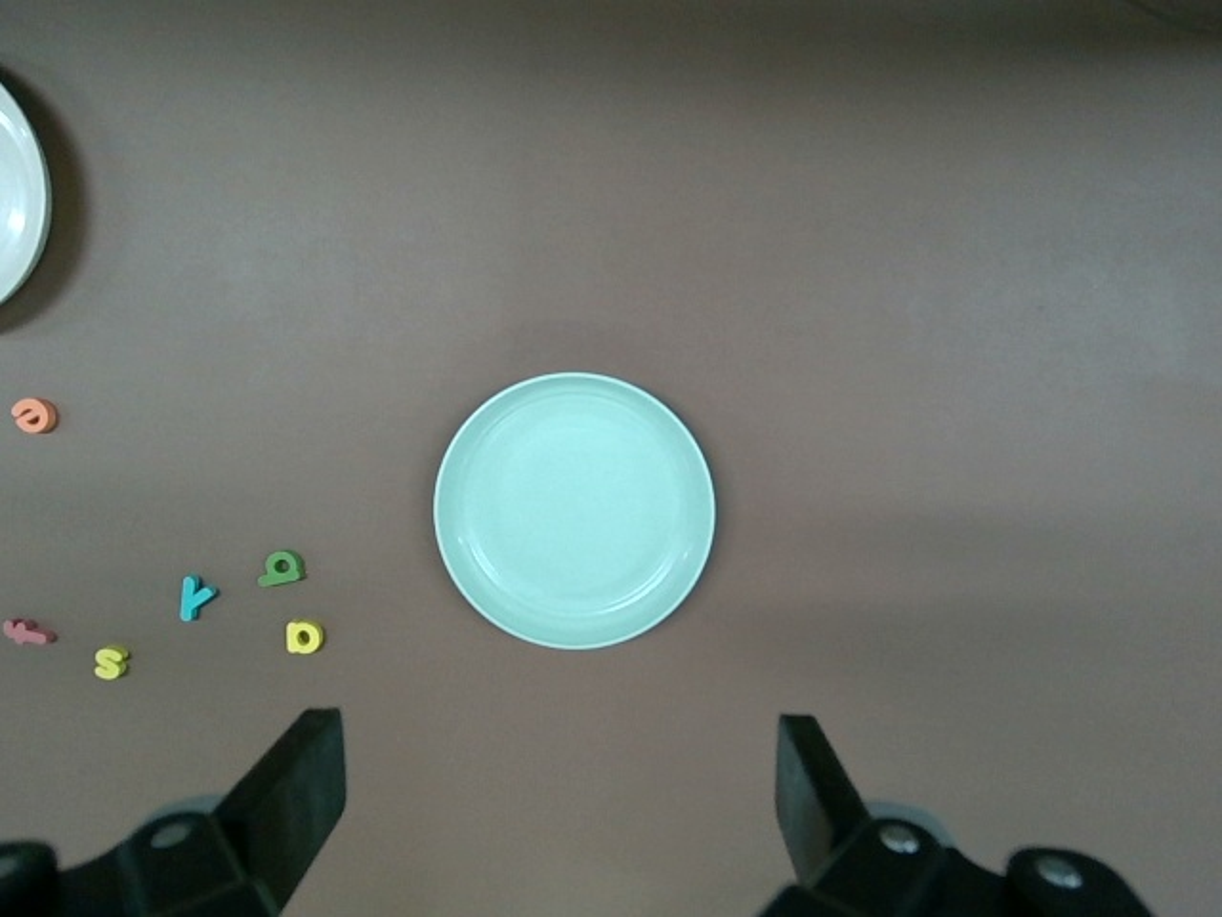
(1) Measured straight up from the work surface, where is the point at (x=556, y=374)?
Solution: Its height is 0.022 metres.
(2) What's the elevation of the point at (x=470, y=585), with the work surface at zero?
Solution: Its height is 0.017 metres.
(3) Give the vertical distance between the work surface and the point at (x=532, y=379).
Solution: Its height is 0.021 metres.
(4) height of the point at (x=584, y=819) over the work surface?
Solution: It's 0.000 metres up.
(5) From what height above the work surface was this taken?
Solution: It's 0.537 metres up.
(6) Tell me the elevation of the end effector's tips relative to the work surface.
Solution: The tips are 0.382 metres up.
